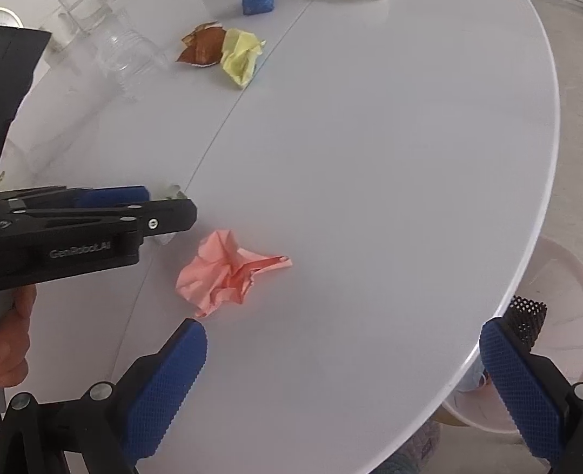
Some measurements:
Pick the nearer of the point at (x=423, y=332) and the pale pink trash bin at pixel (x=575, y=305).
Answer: the point at (x=423, y=332)
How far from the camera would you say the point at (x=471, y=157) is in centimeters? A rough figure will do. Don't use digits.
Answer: seventeen centimetres
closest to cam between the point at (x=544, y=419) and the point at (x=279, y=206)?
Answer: the point at (x=544, y=419)
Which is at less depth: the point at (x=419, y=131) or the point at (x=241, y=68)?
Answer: the point at (x=419, y=131)
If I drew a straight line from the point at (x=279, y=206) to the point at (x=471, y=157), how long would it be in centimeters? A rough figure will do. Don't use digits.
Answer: twelve centimetres
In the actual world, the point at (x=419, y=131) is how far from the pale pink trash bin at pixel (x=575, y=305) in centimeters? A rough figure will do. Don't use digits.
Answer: thirty-six centimetres
